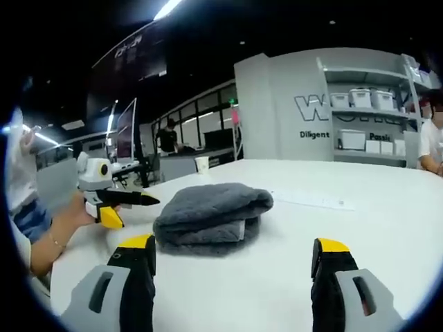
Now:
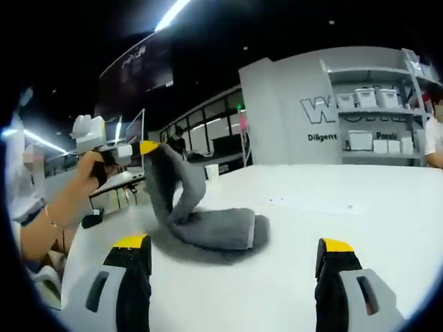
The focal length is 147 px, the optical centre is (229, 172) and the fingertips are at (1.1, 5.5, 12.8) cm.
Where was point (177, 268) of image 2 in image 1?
[169, 259]
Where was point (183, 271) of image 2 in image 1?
[176, 262]
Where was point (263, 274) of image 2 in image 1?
[256, 267]
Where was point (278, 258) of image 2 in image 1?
[271, 251]
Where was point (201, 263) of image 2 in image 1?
[193, 255]
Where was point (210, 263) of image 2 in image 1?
[202, 255]
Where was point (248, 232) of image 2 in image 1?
[239, 224]
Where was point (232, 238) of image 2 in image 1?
[224, 230]
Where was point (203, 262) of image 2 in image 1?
[196, 254]
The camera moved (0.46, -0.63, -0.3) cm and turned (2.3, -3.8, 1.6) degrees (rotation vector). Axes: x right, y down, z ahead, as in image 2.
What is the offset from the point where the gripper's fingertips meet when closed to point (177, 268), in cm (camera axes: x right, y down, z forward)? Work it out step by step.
Same point in image 1: (169, 259)
Lens distortion: too large to triangulate
Depth by eye ≈ 18.8 cm
Right of the camera ≈ -8.4 cm
Down from the camera ≈ 15.5 cm
From the fingertips = (right, down, depth) - fingertips = (-8.4, 15.5, 18.8) - (1.1, 5.5, 12.8) = (-9.5, 10.0, 6.0) cm
Would the fingertips close on that exact spot? no
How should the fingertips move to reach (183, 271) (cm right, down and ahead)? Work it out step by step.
Same point in image 1: (176, 262)
Lens distortion: too large to triangulate
Depth by eye ≈ 18.3 cm
Right of the camera ≈ -7.3 cm
Down from the camera ≈ 15.5 cm
From the fingertips = (right, down, depth) - fingertips = (-7.3, 15.5, 18.3) - (1.1, 5.5, 12.8) = (-8.4, 10.0, 5.5) cm
Would the fingertips close on that exact spot? no
